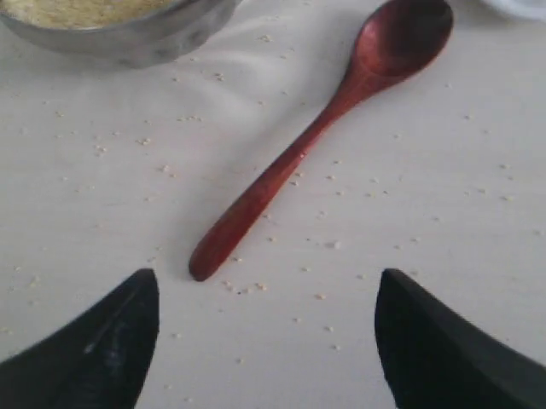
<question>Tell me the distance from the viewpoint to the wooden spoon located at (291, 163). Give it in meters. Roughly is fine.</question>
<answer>About 0.20 m.</answer>
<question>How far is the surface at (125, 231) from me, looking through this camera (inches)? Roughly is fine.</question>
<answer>About 8 in.</answer>
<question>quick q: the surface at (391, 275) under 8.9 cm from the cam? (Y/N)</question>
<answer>N.</answer>
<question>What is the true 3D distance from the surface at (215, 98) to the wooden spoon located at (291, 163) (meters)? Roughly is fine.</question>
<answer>About 0.06 m.</answer>
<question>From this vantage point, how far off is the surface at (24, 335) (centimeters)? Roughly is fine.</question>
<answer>About 20 cm.</answer>
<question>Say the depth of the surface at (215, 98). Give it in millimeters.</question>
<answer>About 228 mm.</answer>
